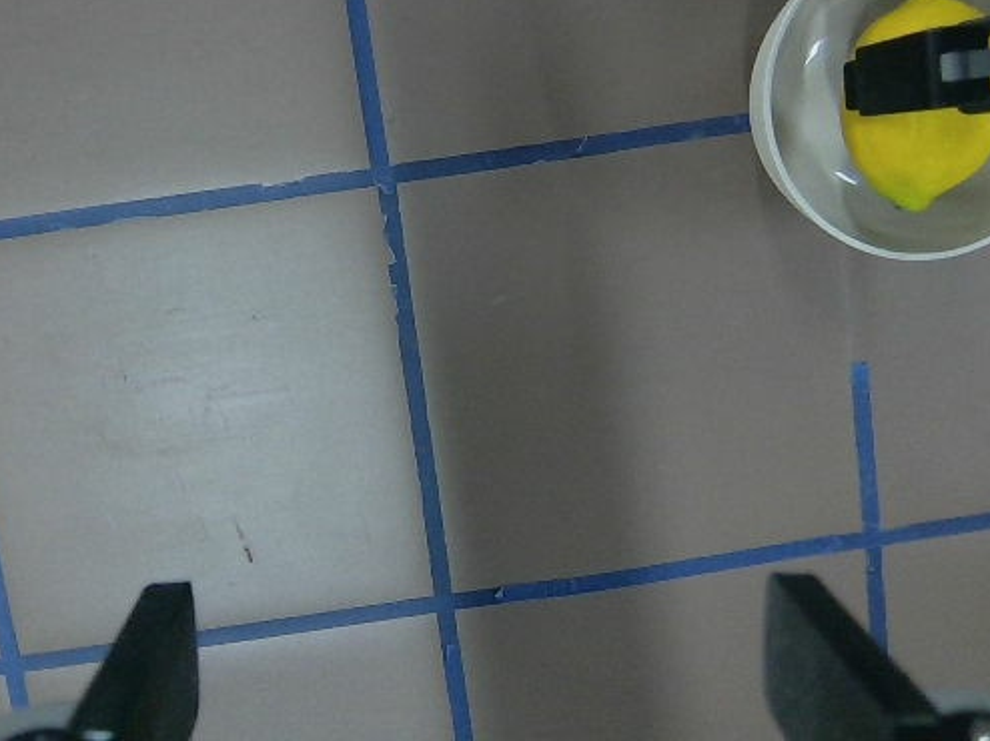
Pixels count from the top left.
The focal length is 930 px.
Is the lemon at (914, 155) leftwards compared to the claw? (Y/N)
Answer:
N
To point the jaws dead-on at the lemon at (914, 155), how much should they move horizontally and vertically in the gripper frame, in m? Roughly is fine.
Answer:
right by 0.22 metres / up by 0.08 metres
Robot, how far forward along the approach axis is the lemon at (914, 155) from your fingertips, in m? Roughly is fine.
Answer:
0.28 metres
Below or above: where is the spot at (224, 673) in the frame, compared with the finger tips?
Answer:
below
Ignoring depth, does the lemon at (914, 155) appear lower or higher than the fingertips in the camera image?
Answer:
higher
